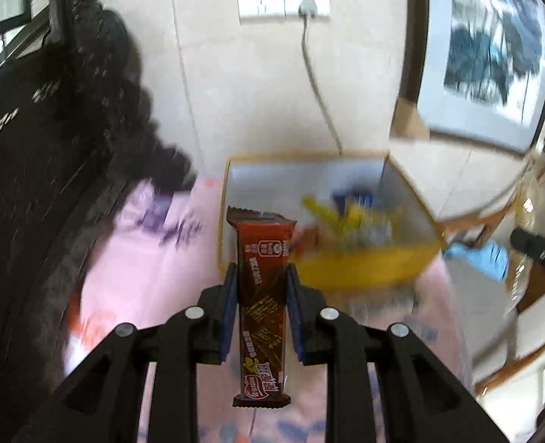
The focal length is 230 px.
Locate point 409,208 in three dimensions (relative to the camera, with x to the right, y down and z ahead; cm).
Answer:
(24.6, -2.0, 36.8)

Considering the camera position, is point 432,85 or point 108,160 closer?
point 432,85

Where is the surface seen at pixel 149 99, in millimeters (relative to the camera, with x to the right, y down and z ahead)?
(-282, -279, 434)

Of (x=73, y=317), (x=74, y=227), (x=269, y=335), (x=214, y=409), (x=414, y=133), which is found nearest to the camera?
(x=269, y=335)

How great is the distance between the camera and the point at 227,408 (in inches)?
9.43

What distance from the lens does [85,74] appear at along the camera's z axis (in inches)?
11.23

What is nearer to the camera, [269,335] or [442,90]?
[269,335]

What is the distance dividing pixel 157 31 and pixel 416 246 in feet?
1.967

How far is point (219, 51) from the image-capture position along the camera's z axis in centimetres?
36.8

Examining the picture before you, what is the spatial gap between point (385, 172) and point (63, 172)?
649mm

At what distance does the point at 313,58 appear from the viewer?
1.247 feet

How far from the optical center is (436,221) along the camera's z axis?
0.302 metres

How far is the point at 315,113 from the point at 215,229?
329 millimetres

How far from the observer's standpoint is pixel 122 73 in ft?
1.020

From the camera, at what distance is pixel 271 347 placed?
0.356ft

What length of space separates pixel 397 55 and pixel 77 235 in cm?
74.7

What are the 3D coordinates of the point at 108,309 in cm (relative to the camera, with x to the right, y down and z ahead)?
(-28.9, 16.2, 32.3)

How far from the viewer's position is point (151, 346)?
6.3 centimetres

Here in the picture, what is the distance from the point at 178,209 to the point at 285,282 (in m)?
0.445

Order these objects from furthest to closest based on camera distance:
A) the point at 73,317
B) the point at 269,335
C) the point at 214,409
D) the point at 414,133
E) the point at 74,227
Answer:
the point at 414,133
the point at 74,227
the point at 73,317
the point at 214,409
the point at 269,335

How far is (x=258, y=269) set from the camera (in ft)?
0.366

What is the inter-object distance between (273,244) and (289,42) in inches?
17.04
